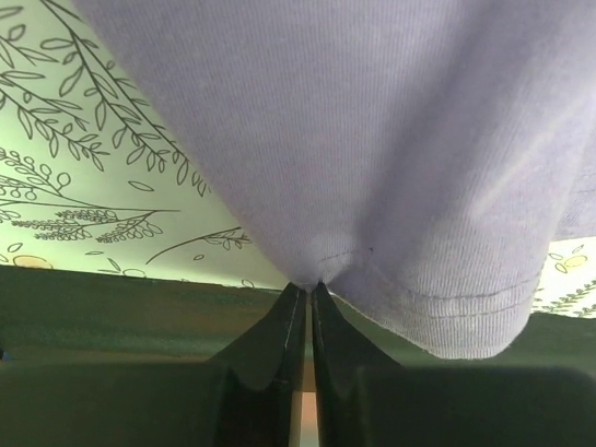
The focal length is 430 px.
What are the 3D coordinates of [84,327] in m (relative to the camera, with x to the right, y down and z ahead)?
(-0.085, 0.041, 0.170)

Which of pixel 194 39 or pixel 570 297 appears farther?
pixel 570 297

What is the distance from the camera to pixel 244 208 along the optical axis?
0.349ft

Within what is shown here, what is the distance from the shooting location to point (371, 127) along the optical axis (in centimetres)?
8.9

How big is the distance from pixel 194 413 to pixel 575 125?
0.278 feet

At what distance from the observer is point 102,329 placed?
0.173 metres

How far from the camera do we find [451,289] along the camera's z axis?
4.09 inches

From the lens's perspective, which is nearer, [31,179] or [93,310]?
[31,179]

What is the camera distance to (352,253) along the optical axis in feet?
0.387

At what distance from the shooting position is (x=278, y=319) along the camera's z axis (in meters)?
0.106

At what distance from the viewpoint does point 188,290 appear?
0.148 m

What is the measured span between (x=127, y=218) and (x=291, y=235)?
0.142 ft

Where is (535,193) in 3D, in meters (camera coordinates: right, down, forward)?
(0.051, -0.006, 0.090)

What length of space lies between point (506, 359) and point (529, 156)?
17.2 cm

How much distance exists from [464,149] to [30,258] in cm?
12.3

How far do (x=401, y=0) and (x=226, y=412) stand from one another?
0.065m

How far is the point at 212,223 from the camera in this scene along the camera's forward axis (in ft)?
0.384

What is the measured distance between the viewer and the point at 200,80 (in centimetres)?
7.8

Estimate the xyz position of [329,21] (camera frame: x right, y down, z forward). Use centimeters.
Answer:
(0.5, -3.3, 7.1)

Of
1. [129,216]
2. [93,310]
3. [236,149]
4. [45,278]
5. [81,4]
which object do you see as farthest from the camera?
[93,310]

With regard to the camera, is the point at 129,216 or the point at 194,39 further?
the point at 129,216

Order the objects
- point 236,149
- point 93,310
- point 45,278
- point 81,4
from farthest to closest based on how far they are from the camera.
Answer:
point 93,310 → point 45,278 → point 236,149 → point 81,4

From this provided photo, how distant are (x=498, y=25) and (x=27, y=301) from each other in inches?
6.38
